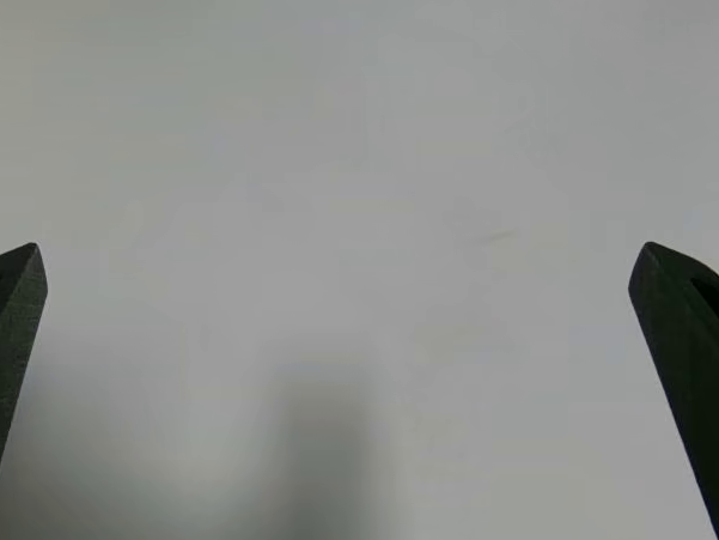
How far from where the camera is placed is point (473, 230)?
1.010ft

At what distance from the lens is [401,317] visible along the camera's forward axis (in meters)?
0.277

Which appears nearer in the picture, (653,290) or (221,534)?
(653,290)

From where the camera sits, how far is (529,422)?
0.265 m

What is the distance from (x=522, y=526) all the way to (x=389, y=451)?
46 mm

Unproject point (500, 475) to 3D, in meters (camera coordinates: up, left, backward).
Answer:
(-0.066, -0.044, -0.252)

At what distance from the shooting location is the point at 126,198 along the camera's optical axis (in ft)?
0.907

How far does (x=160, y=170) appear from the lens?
288mm

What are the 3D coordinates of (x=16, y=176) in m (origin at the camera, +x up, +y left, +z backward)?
(0.034, 0.124, -0.270)

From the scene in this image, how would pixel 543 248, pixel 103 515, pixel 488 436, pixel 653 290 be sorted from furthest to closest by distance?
1. pixel 543 248
2. pixel 488 436
3. pixel 103 515
4. pixel 653 290

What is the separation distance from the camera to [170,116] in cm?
30.4

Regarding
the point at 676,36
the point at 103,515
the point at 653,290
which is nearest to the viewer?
the point at 653,290

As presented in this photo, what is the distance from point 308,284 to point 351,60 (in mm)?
121

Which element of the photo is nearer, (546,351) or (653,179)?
(546,351)

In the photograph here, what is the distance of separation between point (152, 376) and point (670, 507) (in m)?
0.172

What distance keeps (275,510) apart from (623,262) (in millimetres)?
173

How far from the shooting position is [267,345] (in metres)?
0.257

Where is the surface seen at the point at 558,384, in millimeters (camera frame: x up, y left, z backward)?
(-40, -68, -277)

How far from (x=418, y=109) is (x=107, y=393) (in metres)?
0.182

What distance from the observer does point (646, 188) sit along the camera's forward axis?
0.345m

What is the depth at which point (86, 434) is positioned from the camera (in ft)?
0.735

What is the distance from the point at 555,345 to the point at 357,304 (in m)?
0.073

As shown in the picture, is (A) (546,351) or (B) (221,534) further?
(A) (546,351)
